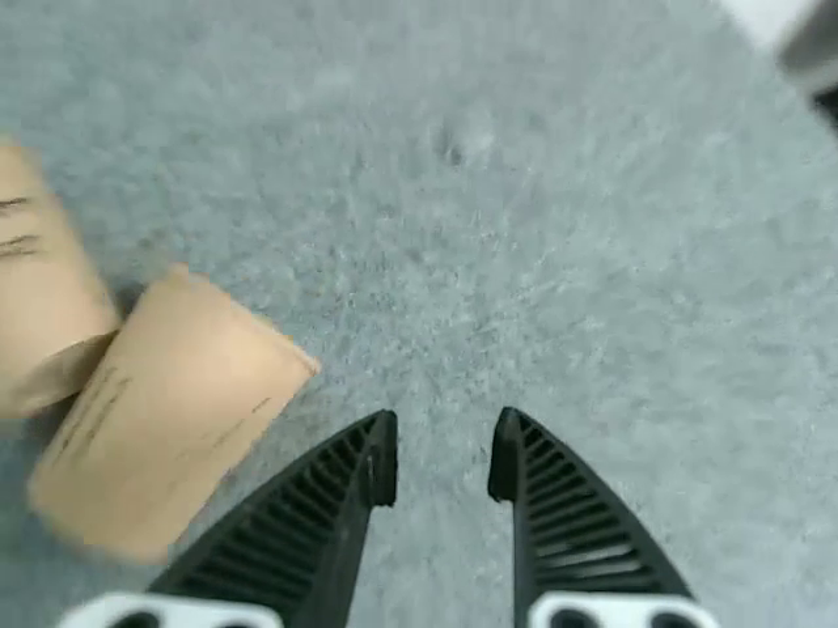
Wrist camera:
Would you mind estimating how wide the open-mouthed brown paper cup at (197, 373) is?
56 mm.
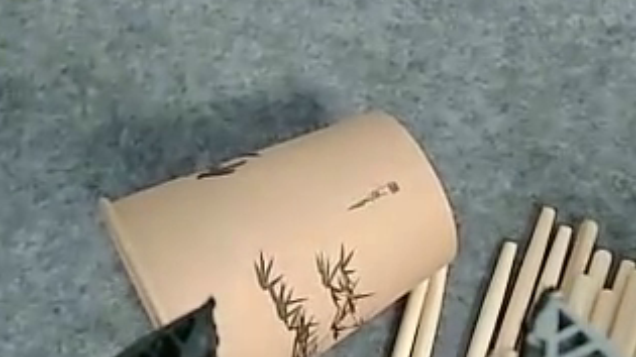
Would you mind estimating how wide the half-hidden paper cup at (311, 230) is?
58 mm.
